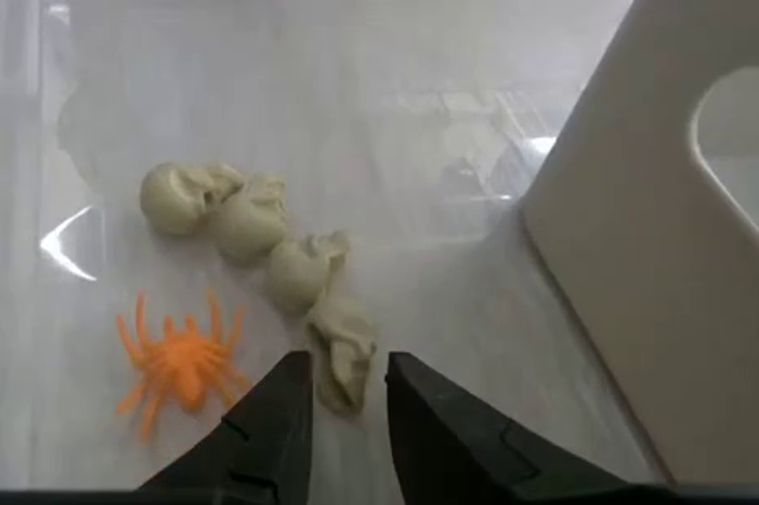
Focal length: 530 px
### how far is the orange spider at pixel column 184, row 361 off the gripper line vertically in the hand cam
Measure in cm. Digits only. Positive means up.
+0.5

### Depth reading at the orange spider at pixel column 184, row 361 in cm? Digits only.
10.8

### Is the orange spider at pixel column 184, row 361 to the gripper's left or to its right?
left

